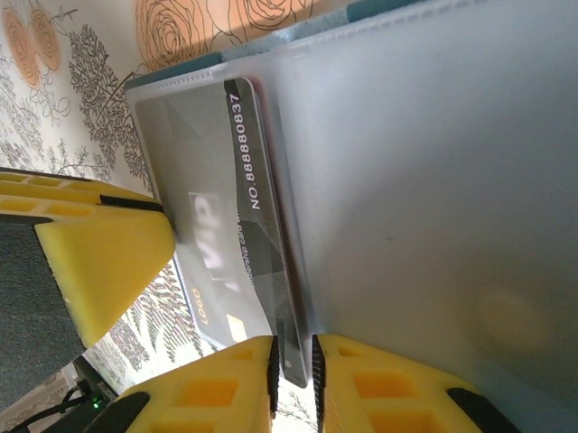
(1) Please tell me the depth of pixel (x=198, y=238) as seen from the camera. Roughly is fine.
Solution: 4 inches.
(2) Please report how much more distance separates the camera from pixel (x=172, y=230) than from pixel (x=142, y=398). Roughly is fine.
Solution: 2 inches.
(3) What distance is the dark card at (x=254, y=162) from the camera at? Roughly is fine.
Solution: 3 inches.
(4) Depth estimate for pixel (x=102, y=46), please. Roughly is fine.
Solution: 5 inches.
